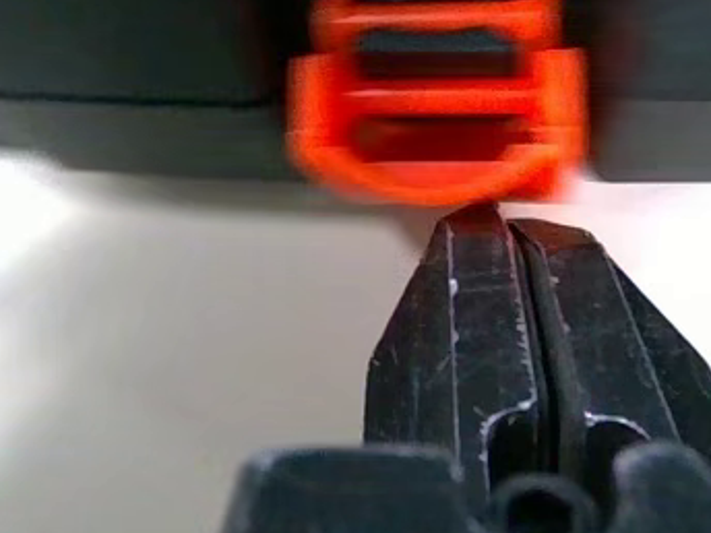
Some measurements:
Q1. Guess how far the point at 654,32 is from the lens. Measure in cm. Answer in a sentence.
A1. The point at 654,32 has a depth from the camera of 6.6 centimetres.

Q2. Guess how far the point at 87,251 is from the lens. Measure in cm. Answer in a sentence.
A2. In this image, the depth of the point at 87,251 is roughly 12.8 centimetres.

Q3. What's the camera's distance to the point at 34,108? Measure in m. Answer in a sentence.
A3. The point at 34,108 lies at roughly 0.091 metres from the camera.

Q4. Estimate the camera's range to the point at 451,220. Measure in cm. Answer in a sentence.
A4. The point at 451,220 sits 8.9 centimetres from the camera.

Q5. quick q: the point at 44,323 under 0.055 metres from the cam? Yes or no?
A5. no

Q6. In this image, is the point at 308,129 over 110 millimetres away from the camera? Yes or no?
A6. no

